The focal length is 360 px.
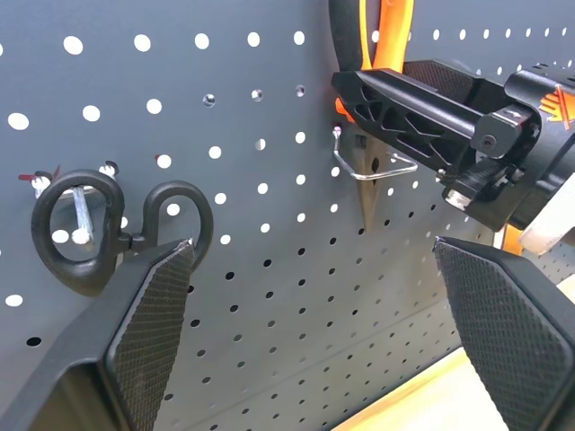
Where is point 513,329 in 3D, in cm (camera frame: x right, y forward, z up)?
(4.5, 6.9, -2.3)

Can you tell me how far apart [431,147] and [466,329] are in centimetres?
8.5

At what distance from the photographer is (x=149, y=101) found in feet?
0.47

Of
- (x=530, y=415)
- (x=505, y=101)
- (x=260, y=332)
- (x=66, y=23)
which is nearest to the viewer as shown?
(x=530, y=415)

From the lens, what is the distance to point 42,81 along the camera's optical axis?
12.5cm

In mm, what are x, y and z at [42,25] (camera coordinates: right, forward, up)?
(-84, 120, 66)

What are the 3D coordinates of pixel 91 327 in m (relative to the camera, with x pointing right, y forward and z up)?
(-0.035, 0.062, -0.020)

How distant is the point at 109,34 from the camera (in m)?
0.13

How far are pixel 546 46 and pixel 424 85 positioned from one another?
195 mm

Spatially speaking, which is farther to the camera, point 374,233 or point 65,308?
point 374,233

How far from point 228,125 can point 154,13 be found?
0.05 m

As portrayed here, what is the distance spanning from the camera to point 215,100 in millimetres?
158

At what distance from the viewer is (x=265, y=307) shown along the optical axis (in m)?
0.22

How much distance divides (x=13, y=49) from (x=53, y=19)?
1.7 cm

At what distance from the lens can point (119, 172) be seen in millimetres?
149

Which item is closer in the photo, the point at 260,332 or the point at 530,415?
the point at 530,415

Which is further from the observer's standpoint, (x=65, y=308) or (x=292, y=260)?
(x=292, y=260)

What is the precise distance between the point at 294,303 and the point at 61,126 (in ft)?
0.54

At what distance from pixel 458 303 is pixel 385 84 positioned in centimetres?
10.1

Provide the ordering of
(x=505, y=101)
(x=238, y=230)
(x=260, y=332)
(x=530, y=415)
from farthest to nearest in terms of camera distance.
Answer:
(x=260, y=332) → (x=238, y=230) → (x=505, y=101) → (x=530, y=415)

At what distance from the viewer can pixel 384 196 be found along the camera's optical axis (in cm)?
23.6

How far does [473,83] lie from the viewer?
0.516 ft

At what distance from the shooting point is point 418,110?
5.60 inches
